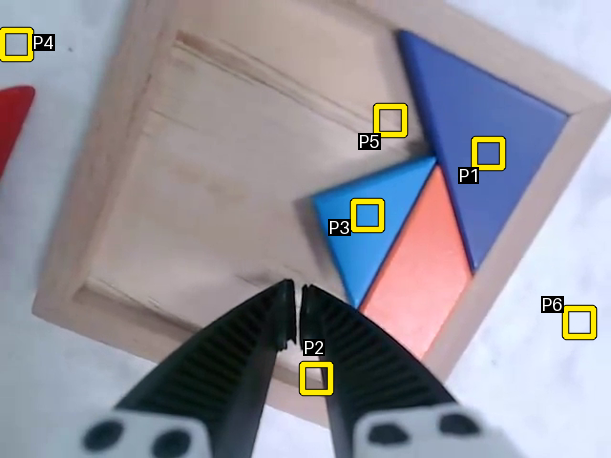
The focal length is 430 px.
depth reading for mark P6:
5.1 inches
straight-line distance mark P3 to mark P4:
4.0 inches
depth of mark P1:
4.3 inches
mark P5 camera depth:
4.5 inches
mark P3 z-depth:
4.5 inches
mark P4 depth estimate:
4.4 inches
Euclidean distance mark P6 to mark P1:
2.5 inches
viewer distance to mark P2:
5.3 inches
